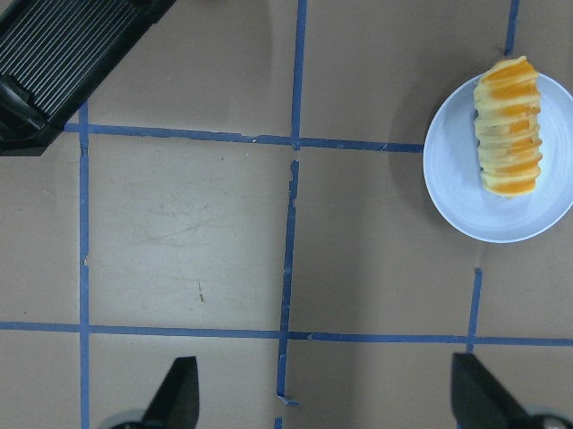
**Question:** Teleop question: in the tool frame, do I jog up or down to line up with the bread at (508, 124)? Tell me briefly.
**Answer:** Move up.

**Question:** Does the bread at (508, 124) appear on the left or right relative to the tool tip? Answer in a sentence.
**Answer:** In the photo, the bread at (508, 124) is found to the right of the gripper.

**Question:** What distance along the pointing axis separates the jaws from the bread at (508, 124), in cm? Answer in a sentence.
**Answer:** The fingertips would draw even with the bread at (508, 124) after a forward move of 29.2 cm.

